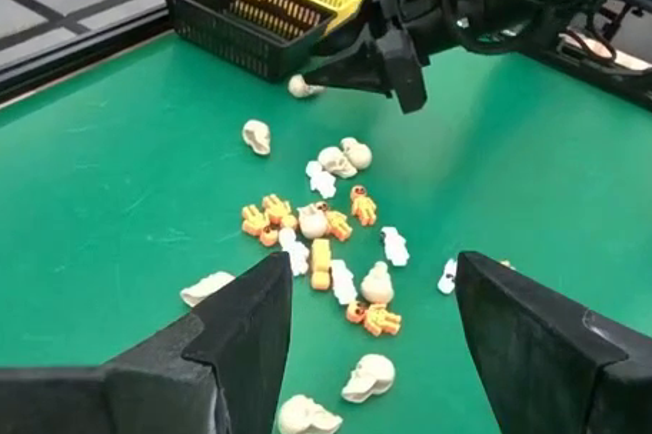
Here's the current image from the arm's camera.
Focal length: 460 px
(1) Tell me the gap between the fingertips and the skull at (371, 381). Give it in meters. Roughly is fine.
Solution: 0.18
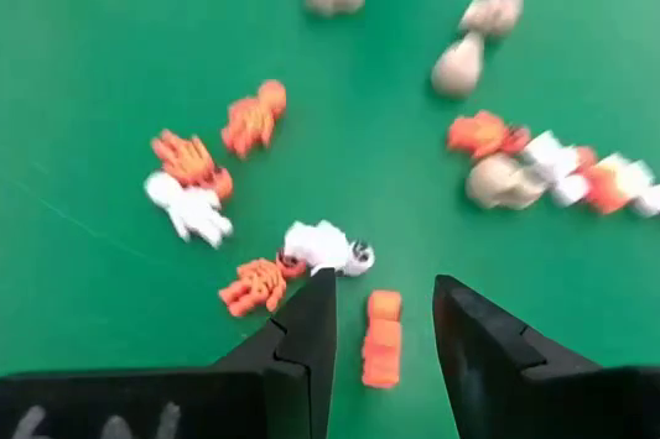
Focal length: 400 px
(2) Tell me the gap between the fingertips and the white skeleton figurine at (192, 204). Give it in meters. Roughly is fine.
Solution: 0.09
